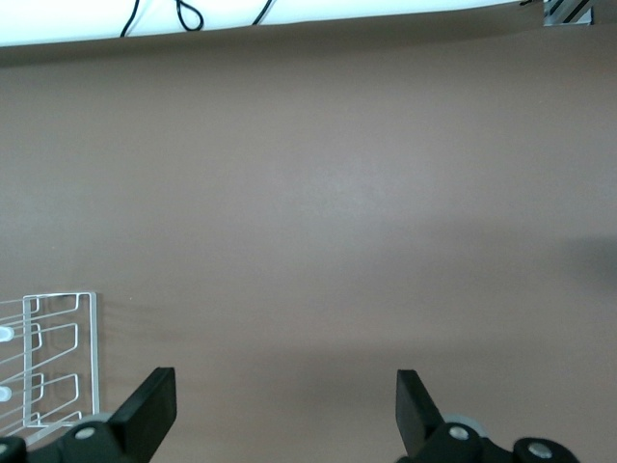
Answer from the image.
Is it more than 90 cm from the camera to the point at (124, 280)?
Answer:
No.
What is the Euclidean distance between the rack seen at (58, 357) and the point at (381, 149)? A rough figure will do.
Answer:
About 65 cm.
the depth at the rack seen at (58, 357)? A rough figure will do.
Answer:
About 63 cm.
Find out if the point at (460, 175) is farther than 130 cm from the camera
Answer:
No.
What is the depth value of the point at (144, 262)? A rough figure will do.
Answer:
About 65 cm.
